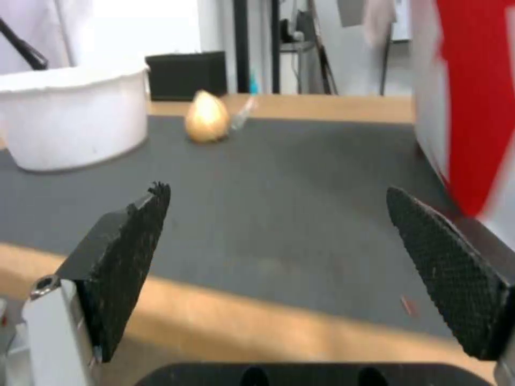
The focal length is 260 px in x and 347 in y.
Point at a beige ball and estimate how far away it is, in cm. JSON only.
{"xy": [208, 118], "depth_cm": 43.2}
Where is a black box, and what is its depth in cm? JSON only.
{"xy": [177, 75], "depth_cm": 73.3}
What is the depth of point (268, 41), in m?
1.418
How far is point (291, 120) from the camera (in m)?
0.548
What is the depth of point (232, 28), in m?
1.028
